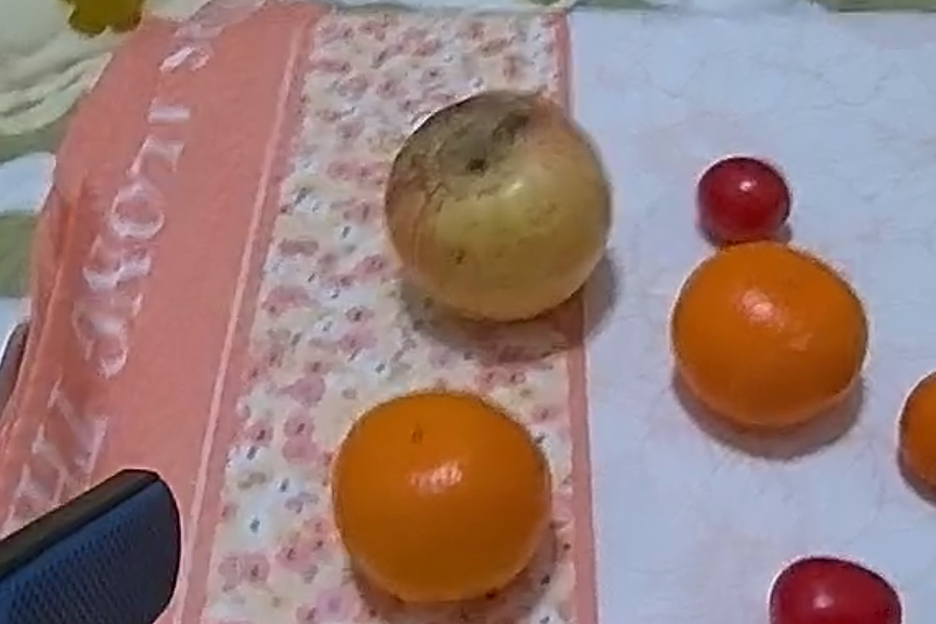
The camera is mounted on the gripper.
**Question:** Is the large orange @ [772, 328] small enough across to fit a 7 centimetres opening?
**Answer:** yes

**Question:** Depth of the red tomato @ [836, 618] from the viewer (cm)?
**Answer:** The distance between the lens and the red tomato @ [836, 618] is 29.9 centimetres.

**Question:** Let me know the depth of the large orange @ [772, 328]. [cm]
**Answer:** Seen from the camera, the large orange @ [772, 328] lies at a depth of 35.0 centimetres.

